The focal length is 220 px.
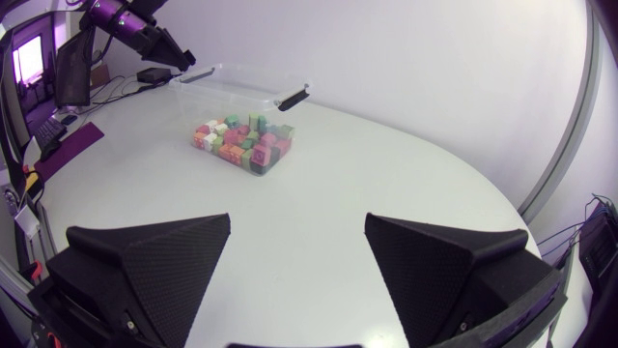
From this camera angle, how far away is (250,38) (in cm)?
75.6

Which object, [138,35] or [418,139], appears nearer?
[138,35]

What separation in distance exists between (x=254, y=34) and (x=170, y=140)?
519 millimetres

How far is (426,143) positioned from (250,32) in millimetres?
770

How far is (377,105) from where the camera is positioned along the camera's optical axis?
2.314 ft

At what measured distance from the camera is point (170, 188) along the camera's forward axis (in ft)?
1.299

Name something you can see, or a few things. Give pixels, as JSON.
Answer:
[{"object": "container", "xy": [252, 94]}]

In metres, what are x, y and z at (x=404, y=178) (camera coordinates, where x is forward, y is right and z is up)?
(0.494, 0.253, -0.038)

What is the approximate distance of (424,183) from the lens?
1.590 ft

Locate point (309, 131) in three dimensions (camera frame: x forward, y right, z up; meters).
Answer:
(0.622, 0.026, 0.088)

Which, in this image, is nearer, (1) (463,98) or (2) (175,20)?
(1) (463,98)

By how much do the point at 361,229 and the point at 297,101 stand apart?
26.0 centimetres

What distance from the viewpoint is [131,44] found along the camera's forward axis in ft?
0.649

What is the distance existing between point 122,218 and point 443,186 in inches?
29.09

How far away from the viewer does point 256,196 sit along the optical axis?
0.410 meters

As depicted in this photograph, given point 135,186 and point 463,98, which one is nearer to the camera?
point 135,186

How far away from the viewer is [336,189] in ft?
1.455

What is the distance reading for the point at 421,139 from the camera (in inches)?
26.17
